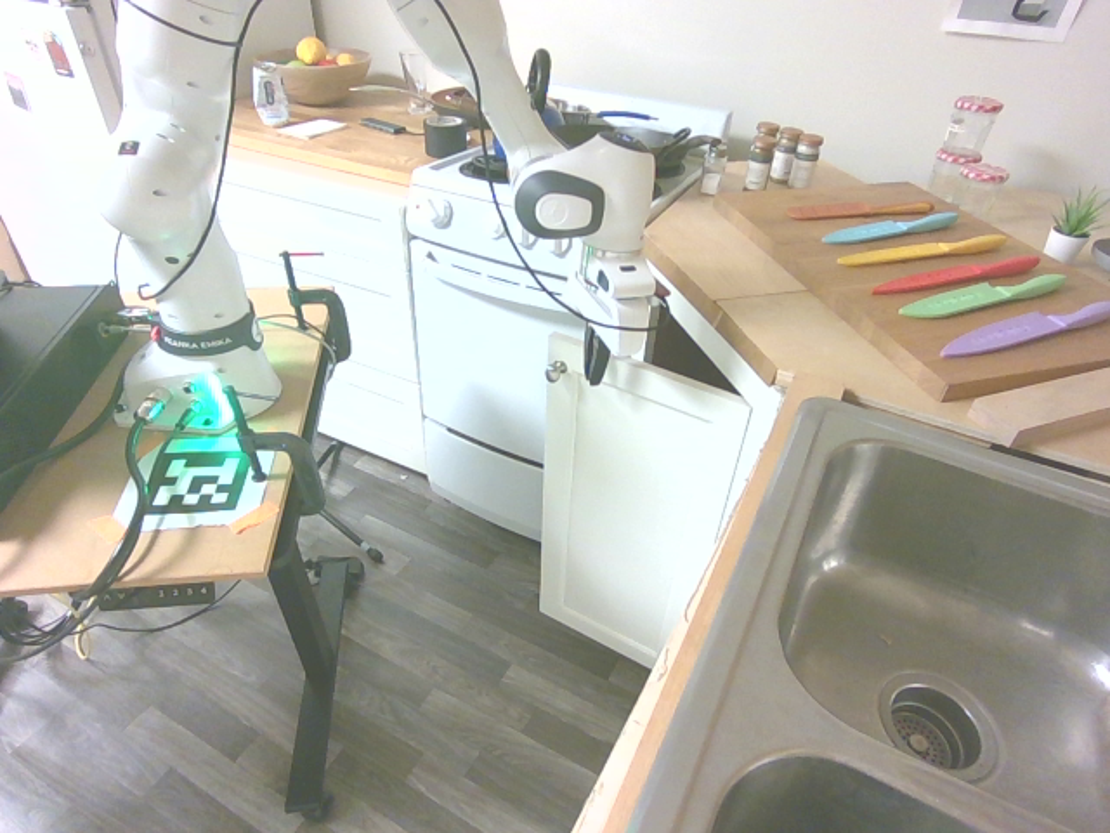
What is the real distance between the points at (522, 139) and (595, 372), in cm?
33.5
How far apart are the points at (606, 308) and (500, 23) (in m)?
0.357
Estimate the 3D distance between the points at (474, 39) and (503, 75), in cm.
12.0
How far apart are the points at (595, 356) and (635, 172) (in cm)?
26.8
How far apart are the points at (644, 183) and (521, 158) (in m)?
0.168
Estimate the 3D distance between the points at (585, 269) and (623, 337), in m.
0.107
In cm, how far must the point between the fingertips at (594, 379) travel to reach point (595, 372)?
2.2
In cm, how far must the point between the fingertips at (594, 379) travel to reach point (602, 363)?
3.8
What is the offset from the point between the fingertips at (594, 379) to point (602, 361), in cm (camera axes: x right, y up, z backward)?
1.1, 2.4, 3.2
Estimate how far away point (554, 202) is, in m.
0.813
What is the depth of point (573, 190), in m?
0.805
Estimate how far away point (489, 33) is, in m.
0.715
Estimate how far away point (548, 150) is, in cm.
86.9
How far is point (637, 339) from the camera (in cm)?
88.7
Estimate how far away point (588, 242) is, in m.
0.880
